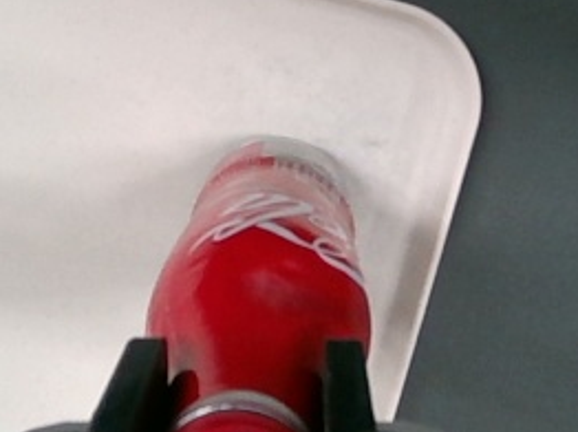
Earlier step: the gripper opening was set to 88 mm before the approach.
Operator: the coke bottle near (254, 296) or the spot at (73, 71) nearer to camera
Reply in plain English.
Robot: Of the coke bottle near (254, 296) and the spot at (73, 71), the one in front from the camera's view is the coke bottle near (254, 296).
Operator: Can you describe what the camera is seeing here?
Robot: A red bottle with white script lettering is between two dark gripper fingers at the bottom of the view. Behind it is a pale tray with a rounded corner, resting on a dark grey surface.
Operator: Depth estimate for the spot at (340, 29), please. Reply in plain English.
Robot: In camera coordinates, the spot at (340, 29) has a depth of 11.9 inches.
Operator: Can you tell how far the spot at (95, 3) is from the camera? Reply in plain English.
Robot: The camera is separated from the spot at (95, 3) by 11.8 inches.
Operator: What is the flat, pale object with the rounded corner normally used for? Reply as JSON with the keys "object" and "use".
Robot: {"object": "tray", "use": "holding or carrying items"}
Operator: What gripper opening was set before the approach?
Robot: 88 mm
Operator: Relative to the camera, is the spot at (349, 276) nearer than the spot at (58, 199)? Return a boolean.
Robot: true
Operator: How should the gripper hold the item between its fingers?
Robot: Grip it firmly enough that it doesn't slip, but without squeezing so hard that it dents.
